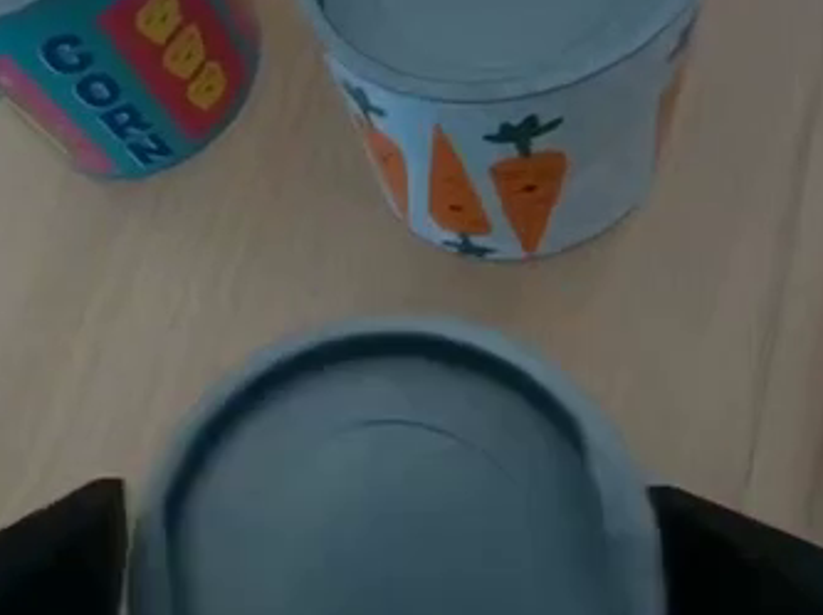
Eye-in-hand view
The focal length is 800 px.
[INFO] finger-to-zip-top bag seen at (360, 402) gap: Zip-top bag not found
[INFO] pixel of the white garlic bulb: White garlic bulb not visible
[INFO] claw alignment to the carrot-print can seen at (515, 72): Right: 0.017 m and up: 0.059 m
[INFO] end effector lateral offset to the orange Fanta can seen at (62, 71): Not in the image
